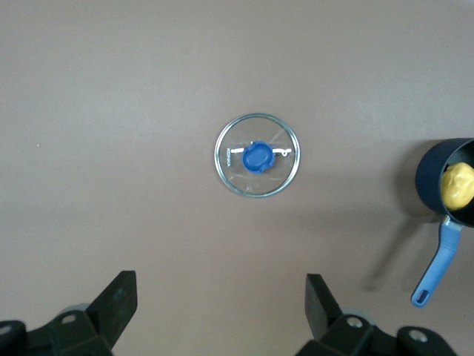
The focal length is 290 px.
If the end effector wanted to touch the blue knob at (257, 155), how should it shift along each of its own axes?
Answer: Right by 4.3 cm; up by 7.7 cm; forward by 38.4 cm.
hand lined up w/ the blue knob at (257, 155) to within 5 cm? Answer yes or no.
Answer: No.
